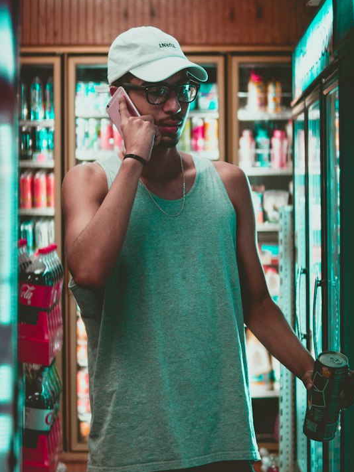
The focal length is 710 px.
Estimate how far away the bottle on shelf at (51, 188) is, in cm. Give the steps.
Opposite edges: (50, 172), (50, 207)
True size ≈ 24.3 cm
Size in pixels = 207 - 172 = 35 px
Depth = focal length · true size / size in pixels = 710 · 24.3 / 35 = 492.9 cm
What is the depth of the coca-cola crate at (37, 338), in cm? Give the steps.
Opposite edges: (40, 310), (40, 365)
True size ≈ 20.4 cm
Size in pixels = 365 - 310 = 55 px
Depth = focal length · true size / size in pixels = 710 · 20.4 / 55 = 263.3 cm
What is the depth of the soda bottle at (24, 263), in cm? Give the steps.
Opposite edges: (21, 238), (22, 280)
True size ≈ 16.2 cm
Size in pixels = √((22 - 21)² + (280 - 238)²) = 42 px
Depth = focal length · true size / size in pixels = 710 · 16.2 / 42 = 273.9 cm
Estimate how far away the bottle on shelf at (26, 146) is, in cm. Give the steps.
Opposite edges: (26, 128), (26, 159)
True size ≈ 21.2 cm
Size in pixels = 159 - 128 = 31 px
Depth = focal length · true size / size in pixels = 710 · 21.2 / 31 = 485.5 cm
